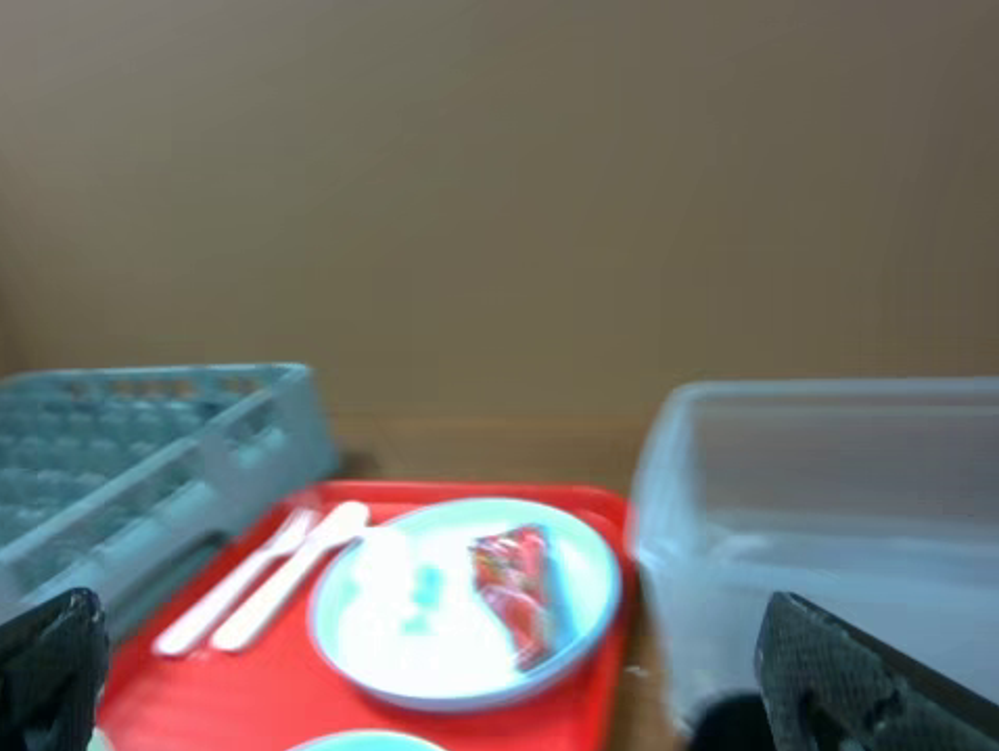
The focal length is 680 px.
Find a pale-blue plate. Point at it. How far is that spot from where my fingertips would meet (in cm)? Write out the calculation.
Where the fingertips would meet: at (431, 623), depth: about 9.5 cm
Pale-blue plate: at (427, 655), depth: about 38.3 cm
Ahead = object depth - fingertip depth = 38.3 - 9.5 = 28.8 cm
Right of the fingertips: about -0.3 cm
Down from the fingertips: about 12.4 cm
Total distance = sqrt(ahead^2 + right^2 + down^2) = sqrt(28.8^2 + (-0.3)^2 + 12.4^2) = 31.4 cm
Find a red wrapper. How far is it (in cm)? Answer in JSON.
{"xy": [510, 555], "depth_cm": 44.4}
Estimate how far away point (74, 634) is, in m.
0.086
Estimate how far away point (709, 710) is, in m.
0.270
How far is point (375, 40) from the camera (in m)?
0.600
